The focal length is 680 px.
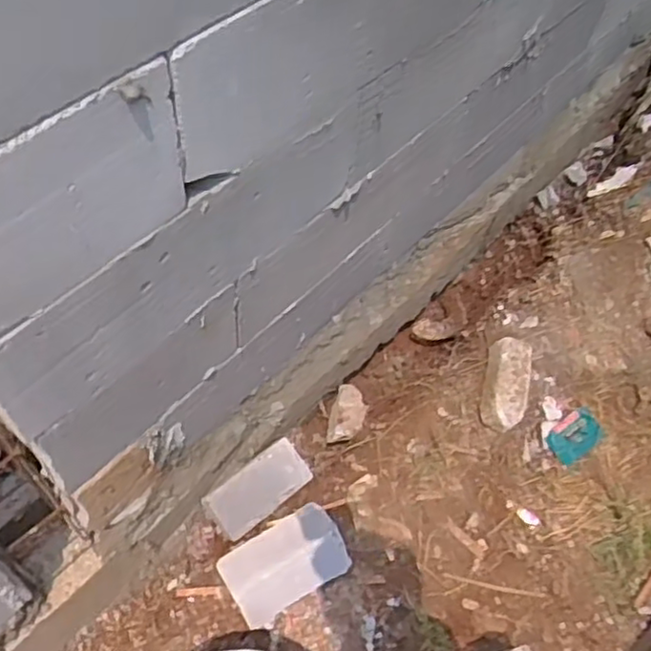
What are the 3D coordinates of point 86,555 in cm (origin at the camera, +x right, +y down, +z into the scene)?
(-41.4, 39.7, 118.4)

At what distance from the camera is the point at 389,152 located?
1.127 m

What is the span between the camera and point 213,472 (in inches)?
51.75

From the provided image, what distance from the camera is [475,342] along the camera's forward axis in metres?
1.492

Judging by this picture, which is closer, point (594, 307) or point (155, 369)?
point (155, 369)

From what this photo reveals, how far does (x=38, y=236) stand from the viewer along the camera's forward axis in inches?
24.70

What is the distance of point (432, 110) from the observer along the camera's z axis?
1.158 meters

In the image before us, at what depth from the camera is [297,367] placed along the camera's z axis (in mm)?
1368

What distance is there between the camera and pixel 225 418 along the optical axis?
1284 millimetres

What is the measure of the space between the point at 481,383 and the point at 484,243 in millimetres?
489

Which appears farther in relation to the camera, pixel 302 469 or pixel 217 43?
pixel 302 469

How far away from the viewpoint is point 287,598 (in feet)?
3.633

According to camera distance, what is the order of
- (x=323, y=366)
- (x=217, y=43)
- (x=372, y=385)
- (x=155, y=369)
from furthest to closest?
1. (x=372, y=385)
2. (x=323, y=366)
3. (x=155, y=369)
4. (x=217, y=43)

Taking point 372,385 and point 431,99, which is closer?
point 431,99

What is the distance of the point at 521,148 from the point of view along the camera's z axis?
166.3 cm

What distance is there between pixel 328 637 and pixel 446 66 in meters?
0.958

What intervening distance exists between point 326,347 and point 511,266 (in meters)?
0.636

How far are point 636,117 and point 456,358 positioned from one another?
0.997 m

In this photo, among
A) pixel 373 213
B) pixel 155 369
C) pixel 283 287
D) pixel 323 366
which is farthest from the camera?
pixel 323 366

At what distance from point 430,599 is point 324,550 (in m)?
0.235

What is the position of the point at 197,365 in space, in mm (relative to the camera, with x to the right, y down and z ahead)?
(-197, 61, 1049)

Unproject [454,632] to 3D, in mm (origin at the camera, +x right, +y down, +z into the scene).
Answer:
(223, 528, 1179)

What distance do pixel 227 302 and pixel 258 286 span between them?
0.225 feet
